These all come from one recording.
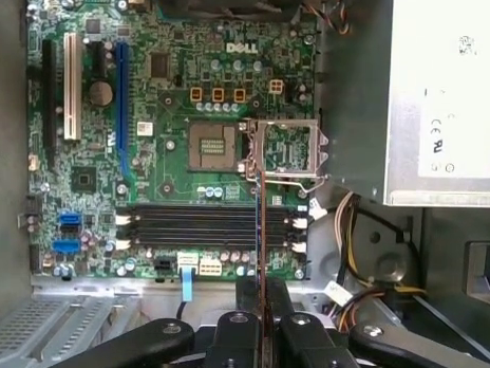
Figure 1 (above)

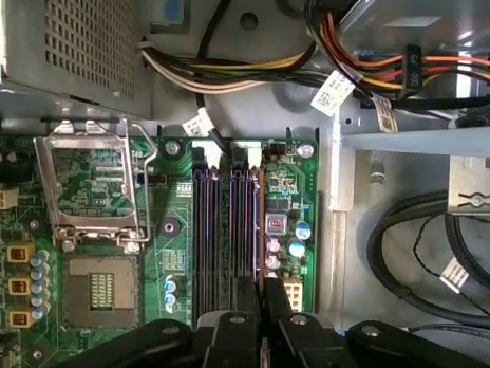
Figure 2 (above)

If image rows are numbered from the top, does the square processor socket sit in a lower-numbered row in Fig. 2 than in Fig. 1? No.
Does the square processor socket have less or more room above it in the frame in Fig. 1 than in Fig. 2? Less.
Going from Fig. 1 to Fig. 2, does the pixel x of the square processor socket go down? Yes.
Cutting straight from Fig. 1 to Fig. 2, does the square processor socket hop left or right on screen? Left.
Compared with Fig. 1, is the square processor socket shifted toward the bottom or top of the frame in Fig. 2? Bottom.
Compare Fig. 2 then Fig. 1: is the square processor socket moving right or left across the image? Right.
